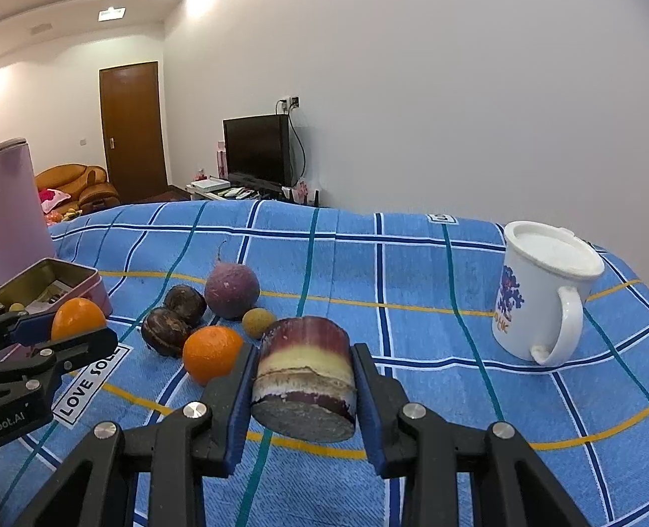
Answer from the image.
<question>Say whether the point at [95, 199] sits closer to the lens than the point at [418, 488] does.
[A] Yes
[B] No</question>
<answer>B</answer>
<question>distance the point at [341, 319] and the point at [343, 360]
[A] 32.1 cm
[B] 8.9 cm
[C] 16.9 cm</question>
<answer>C</answer>
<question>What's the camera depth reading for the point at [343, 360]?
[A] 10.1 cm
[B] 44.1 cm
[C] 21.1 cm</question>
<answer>A</answer>
